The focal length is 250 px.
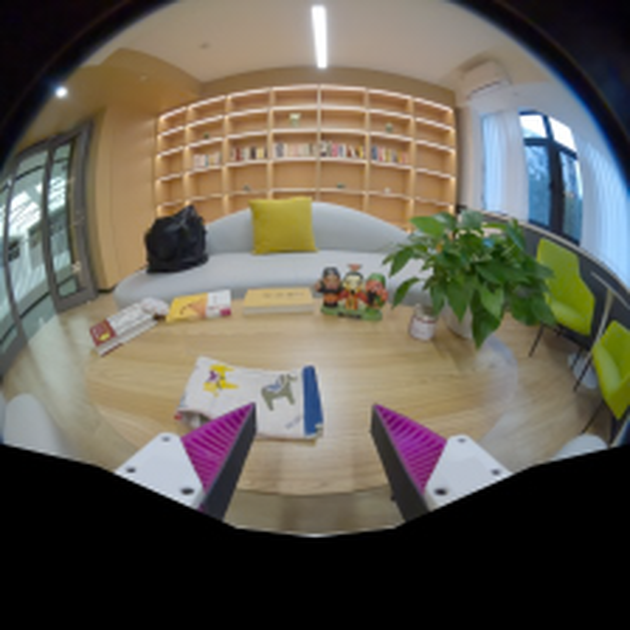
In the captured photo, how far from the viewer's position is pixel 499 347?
55.1cm

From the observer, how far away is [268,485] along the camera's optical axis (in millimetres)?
268

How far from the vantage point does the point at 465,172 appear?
7.529ft

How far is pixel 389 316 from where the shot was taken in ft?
2.297

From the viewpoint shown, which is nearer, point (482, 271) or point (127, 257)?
point (482, 271)

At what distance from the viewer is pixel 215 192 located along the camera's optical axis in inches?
108.34

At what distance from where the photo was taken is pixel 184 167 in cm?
238.0

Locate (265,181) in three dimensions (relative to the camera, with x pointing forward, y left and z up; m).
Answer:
(2.700, 0.617, 1.648)

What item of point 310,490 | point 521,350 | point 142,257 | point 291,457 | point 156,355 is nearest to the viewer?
point 310,490

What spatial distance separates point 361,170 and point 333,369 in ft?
9.545

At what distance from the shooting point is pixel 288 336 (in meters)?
0.596

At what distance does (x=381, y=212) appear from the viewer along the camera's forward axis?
288.6 centimetres

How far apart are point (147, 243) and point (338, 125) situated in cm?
255.0

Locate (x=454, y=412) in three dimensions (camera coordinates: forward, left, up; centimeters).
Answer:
(37.6, -25.7, -18.1)

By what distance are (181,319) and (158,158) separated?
10.178 feet

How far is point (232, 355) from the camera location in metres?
0.520

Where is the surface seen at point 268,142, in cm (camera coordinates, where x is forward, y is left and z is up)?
(232.9, 55.0, 202.0)

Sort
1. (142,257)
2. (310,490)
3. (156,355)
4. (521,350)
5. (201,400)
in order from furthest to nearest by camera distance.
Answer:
(142,257), (521,350), (156,355), (201,400), (310,490)

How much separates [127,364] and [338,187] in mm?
2913

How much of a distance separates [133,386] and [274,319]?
0.411 metres

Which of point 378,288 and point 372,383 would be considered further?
point 378,288

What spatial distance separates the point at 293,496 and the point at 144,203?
3346 millimetres

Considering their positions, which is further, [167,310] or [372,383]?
[167,310]
